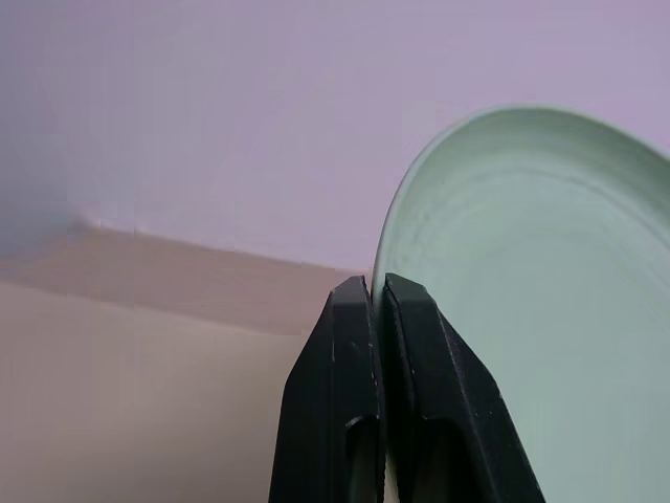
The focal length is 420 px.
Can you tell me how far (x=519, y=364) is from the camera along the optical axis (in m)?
0.125

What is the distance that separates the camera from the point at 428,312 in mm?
76

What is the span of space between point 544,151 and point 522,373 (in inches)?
3.33

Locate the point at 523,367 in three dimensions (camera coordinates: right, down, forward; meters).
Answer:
(0.057, 0.035, 0.125)

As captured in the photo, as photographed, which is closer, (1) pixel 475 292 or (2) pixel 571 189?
(1) pixel 475 292

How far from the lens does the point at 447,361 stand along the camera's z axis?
0.067 m

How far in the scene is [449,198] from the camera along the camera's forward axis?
5.24 inches

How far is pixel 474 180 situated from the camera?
14.0 centimetres

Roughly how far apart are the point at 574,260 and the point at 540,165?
3.8 centimetres

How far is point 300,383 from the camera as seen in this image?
0.065 metres

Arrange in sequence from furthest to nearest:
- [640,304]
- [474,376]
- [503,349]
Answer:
[640,304], [503,349], [474,376]

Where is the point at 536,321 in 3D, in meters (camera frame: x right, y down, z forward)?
(0.065, 0.022, 0.134)

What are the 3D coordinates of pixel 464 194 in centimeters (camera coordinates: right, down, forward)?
(4.2, -1.9, 13.7)

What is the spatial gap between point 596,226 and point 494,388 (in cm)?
12.8

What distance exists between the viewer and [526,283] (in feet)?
0.455

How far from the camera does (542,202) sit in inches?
6.03

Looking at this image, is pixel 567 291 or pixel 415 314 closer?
pixel 415 314

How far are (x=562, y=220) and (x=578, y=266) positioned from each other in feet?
0.059

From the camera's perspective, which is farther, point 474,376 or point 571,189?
point 571,189

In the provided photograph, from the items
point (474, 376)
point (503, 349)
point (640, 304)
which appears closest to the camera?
point (474, 376)

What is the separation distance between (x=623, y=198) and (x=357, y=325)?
154 millimetres

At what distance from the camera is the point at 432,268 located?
4.89 inches

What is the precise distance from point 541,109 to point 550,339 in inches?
3.24
